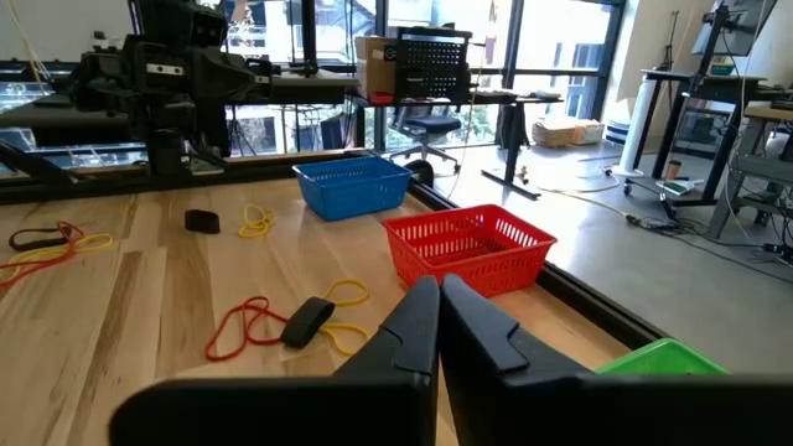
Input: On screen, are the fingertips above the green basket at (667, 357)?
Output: Yes.
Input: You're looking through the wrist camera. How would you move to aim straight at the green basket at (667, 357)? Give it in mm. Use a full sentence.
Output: The alignment correction needed for the green basket at (667, 357) in the tool frame is 162 mm to the right and 119 mm down.
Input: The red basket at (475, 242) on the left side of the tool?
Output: no
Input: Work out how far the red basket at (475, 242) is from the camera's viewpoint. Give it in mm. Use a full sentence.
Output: The red basket at (475, 242) has a depth from the camera of 495 mm.
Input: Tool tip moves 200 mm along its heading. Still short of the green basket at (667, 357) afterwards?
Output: no
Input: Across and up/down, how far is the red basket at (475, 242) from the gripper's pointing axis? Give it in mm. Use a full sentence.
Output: It's 76 mm to the right and 140 mm down in the gripper's frame.
